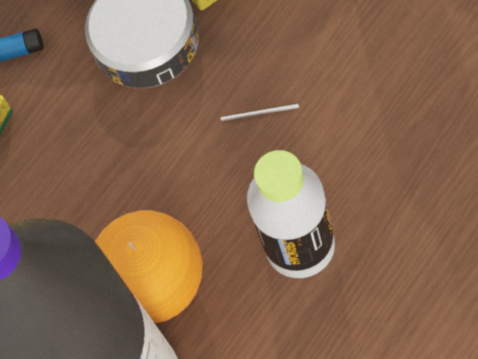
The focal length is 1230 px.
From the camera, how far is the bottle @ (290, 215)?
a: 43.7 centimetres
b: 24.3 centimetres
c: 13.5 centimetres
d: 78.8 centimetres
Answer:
d
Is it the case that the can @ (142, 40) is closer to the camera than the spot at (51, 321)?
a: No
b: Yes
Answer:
a
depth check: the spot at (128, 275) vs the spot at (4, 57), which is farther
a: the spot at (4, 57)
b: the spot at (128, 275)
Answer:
a
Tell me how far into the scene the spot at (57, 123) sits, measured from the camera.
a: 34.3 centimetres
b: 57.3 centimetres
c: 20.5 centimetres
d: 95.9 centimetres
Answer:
d
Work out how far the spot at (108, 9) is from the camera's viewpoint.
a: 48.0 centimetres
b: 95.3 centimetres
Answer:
b
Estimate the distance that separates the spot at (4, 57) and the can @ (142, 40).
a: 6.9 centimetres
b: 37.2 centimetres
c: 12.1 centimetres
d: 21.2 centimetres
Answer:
c
